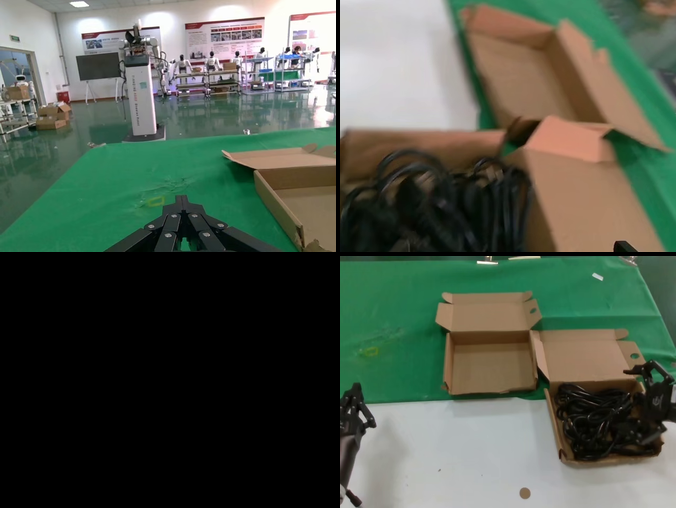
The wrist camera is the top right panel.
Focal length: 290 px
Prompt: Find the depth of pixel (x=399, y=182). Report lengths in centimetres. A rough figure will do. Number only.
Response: 29

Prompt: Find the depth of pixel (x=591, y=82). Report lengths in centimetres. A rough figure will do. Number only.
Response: 55

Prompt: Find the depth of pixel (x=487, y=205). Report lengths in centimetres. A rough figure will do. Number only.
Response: 30

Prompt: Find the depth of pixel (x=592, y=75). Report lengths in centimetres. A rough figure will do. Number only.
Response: 59

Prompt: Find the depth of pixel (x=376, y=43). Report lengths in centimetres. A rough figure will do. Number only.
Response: 41

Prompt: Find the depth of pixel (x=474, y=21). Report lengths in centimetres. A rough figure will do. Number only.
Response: 51

